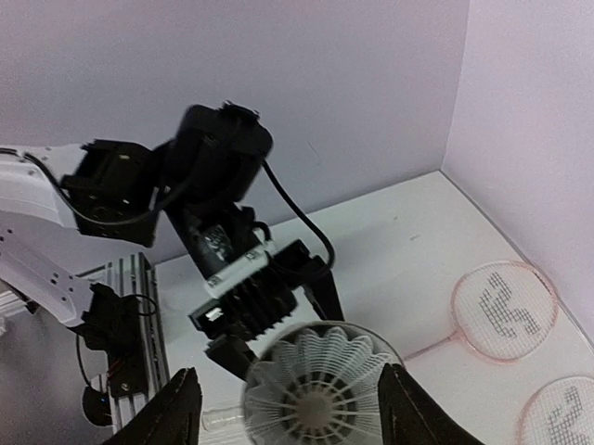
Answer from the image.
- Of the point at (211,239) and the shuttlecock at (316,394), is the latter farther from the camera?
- no
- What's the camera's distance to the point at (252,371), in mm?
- Judging by eye, the point at (252,371) is 108mm from the camera.
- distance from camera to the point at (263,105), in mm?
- The point at (263,105) has a depth from the camera of 490mm.
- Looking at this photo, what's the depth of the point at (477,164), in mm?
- The z-distance from the camera to the point at (477,164) is 630mm.
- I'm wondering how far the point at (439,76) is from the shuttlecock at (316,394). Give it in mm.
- The Euclidean distance from the shuttlecock at (316,394) to the point at (439,76) measures 651mm.
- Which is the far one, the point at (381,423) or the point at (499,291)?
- Between the point at (381,423) and the point at (499,291), the more distant from the lens is the point at (499,291).
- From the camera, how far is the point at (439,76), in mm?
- The range from the camera to the point at (439,76) is 561mm.
